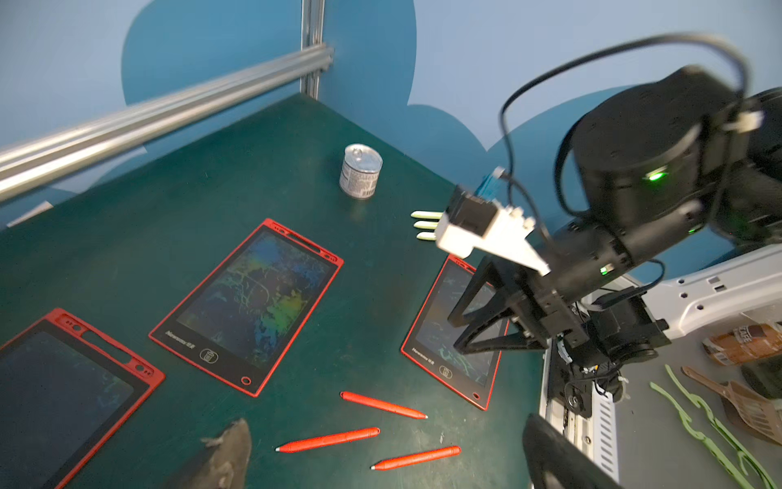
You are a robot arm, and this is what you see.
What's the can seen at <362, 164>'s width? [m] My estimate is 0.066 meters.
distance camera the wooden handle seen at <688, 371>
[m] Roughly 0.537 meters from the viewpoint.
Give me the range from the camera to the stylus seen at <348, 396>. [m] 0.338 meters or so.
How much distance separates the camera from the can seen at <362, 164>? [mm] Roughly 493 millimeters from the viewpoint.
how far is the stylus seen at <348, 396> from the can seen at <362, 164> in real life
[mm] Best guess: 356 millimeters.
